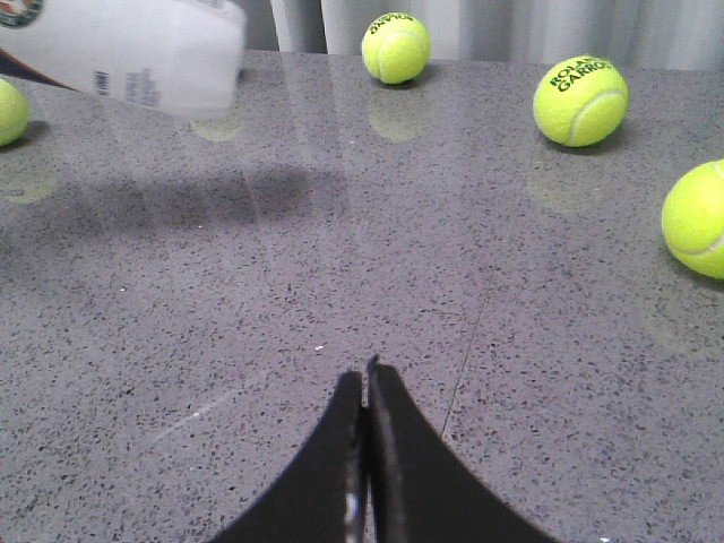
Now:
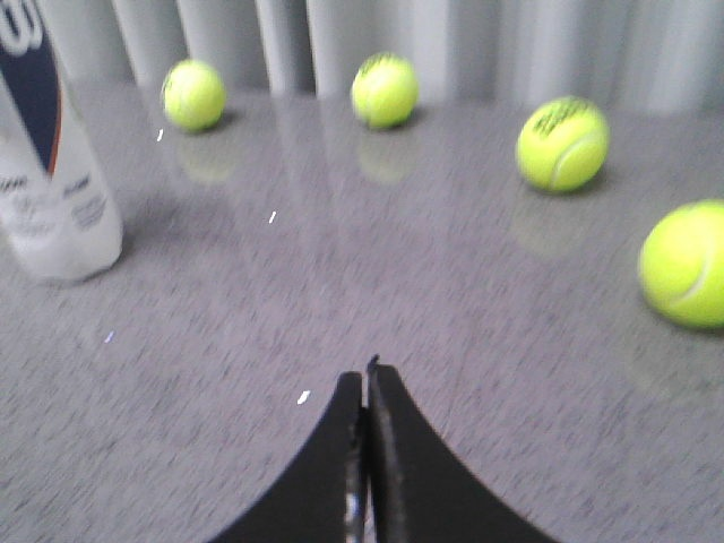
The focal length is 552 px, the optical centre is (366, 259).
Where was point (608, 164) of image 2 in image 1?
[627, 121]
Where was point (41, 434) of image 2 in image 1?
[56, 383]
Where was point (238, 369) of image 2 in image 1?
[252, 321]
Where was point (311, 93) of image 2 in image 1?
[321, 53]
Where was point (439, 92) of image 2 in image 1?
[452, 49]
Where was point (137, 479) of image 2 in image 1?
[154, 425]
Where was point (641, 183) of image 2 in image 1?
[662, 140]
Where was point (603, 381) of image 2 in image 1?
[622, 334]
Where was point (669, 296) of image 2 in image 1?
[692, 249]
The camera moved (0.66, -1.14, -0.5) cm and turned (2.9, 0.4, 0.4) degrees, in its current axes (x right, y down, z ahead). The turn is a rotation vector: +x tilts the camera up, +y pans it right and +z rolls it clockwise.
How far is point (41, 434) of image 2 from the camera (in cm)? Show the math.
In image 1: (56, 383)
Lens distortion: small
Without the rotation = (56, 383) rotated by (-2.9, -0.4, -0.4) degrees = (48, 415)
Parallax in y = 415 − 434 = -19 px
Pixels from centre = 415 − 259 = 156 px
Depth = (focal length × move down − pixels from centre × move ahead) / parallax = (552 × (-1.14) − 156 × (-0.5)) / (-19) = (-629.28 − (-78)) / (-19) = -551.28 / (-19) = 29.0 cm
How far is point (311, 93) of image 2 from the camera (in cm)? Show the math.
In image 1: (321, 53)
Lens distortion: small
Without the rotation = (321, 53) rotated by (-2.9, -0.4, -0.4) degrees = (317, 84)
Parallax in y = 84 − 93 = -9 px, too small to triangulate
Estimated depth ≈ 72.5 cm
